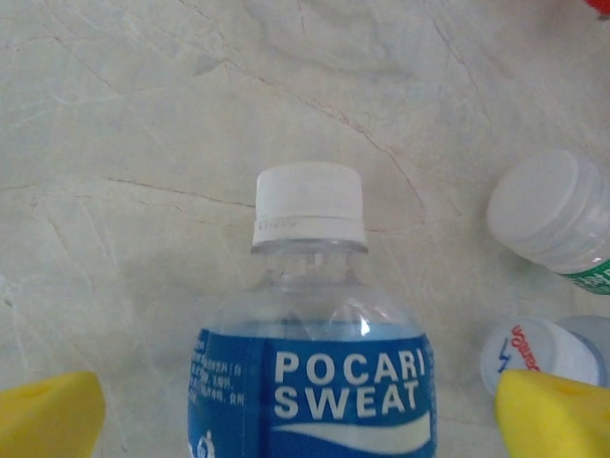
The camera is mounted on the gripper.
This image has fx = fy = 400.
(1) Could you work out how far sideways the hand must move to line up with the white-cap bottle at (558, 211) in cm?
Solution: right 8.5
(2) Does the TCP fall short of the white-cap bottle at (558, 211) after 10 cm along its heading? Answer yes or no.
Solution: No.
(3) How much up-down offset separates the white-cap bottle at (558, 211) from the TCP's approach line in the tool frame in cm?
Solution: up 2.5
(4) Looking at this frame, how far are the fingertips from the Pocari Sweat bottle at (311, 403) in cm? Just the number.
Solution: 1.6
